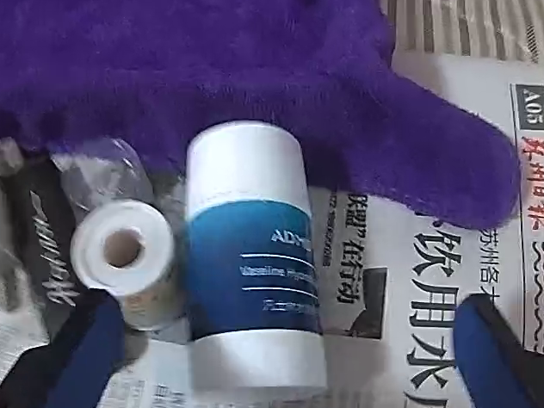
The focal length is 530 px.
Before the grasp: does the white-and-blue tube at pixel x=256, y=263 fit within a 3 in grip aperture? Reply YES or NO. YES
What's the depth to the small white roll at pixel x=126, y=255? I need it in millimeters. 146 mm
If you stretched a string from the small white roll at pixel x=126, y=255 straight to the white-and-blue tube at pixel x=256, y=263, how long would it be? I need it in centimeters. 4.1 cm
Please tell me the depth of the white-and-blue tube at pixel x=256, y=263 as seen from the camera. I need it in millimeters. 130 mm
